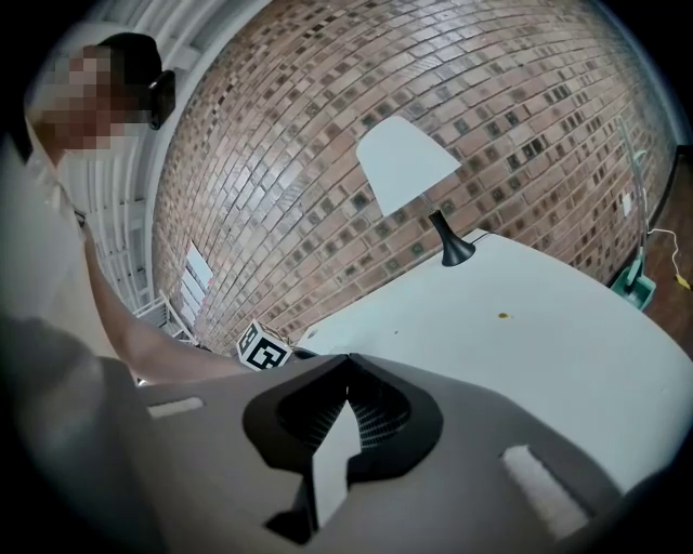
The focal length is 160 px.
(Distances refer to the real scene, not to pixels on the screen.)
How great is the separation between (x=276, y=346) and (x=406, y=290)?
34.5cm

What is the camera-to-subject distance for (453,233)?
36.0 centimetres

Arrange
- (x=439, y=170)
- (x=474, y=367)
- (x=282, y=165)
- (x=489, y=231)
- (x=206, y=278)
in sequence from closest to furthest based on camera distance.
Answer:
(x=474, y=367)
(x=439, y=170)
(x=489, y=231)
(x=282, y=165)
(x=206, y=278)

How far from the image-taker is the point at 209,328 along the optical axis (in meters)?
1.218

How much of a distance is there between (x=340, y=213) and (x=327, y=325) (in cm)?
42.2

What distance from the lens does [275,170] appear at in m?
0.525

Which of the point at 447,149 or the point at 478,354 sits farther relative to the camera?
the point at 447,149

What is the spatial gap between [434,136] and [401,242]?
349 millimetres

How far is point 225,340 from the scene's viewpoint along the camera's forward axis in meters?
1.187

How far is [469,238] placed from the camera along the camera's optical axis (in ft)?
1.333

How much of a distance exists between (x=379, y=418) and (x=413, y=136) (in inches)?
15.79

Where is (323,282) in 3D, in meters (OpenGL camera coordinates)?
(-0.102, -0.030, -0.657)

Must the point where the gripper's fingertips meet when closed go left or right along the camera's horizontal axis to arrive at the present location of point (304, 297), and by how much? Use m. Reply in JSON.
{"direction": "left", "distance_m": 0.188}

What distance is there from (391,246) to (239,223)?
0.680 metres

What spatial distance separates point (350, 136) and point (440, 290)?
51.8 cm

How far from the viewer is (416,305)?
1.130 ft

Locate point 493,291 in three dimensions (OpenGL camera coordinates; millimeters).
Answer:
(236, -26, -213)

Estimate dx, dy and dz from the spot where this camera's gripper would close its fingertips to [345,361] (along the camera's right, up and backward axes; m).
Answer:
(0.005, -0.003, 0.009)

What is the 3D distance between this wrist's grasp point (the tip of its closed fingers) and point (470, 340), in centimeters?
19.2

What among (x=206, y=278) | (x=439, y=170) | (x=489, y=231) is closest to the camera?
(x=439, y=170)

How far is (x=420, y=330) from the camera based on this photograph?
270mm

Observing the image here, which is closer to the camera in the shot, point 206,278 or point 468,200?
point 468,200

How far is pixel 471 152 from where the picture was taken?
34.5cm

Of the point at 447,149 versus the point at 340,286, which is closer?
the point at 447,149

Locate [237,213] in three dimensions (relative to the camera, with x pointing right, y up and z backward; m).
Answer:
(-0.512, 0.287, -0.645)

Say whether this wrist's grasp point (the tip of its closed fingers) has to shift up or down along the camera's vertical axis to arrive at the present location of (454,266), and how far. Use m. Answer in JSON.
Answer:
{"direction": "up", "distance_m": 0.075}

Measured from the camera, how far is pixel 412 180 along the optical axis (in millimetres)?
270
